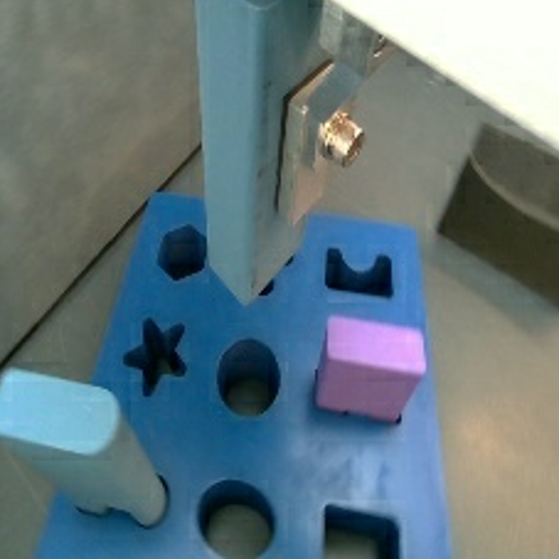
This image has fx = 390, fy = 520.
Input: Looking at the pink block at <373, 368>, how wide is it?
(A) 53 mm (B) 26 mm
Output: A
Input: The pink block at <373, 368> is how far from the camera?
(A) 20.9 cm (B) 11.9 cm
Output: A
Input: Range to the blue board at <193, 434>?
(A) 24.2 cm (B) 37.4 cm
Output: A
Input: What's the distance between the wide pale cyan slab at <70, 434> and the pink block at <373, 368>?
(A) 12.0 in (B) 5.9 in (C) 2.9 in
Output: B
